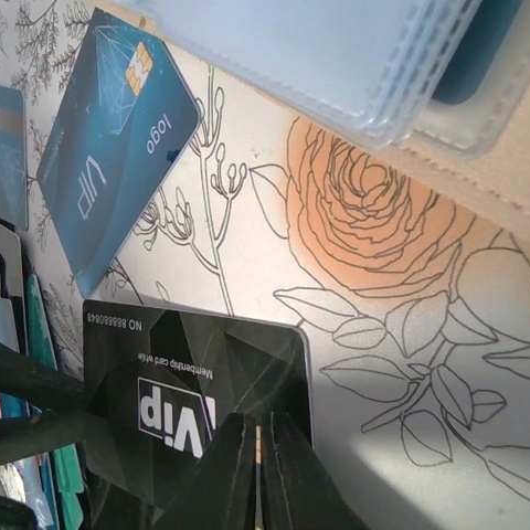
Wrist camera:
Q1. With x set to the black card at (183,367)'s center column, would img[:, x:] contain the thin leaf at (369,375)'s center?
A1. Yes

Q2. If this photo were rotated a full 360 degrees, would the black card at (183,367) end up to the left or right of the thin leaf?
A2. Left

